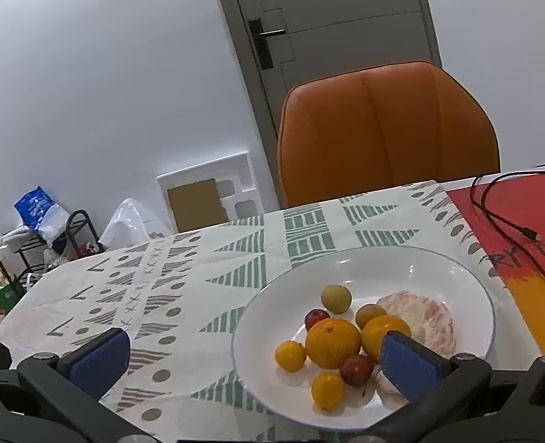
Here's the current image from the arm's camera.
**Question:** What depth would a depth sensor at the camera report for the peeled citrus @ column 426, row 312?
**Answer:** around 29.1 cm

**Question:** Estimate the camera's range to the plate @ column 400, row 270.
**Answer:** around 34.6 cm

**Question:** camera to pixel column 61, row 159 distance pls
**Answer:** around 182.0 cm

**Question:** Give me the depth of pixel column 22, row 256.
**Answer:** around 192.5 cm

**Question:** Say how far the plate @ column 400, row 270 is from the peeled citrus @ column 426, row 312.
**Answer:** around 6.2 cm

